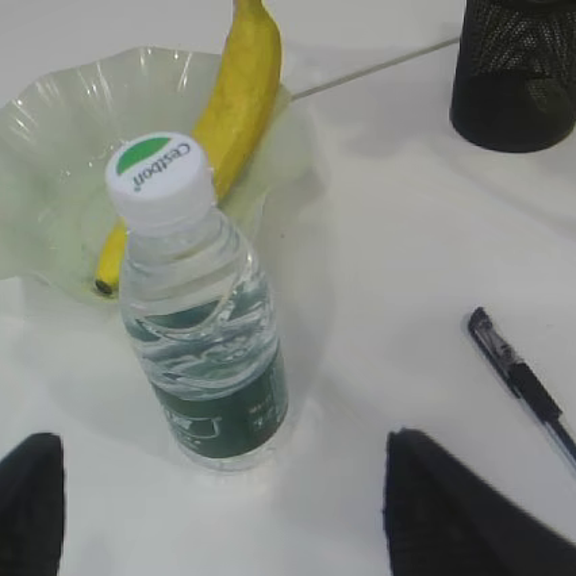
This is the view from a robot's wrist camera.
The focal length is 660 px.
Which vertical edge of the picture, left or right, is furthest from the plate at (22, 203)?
right

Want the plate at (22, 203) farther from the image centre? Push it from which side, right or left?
right

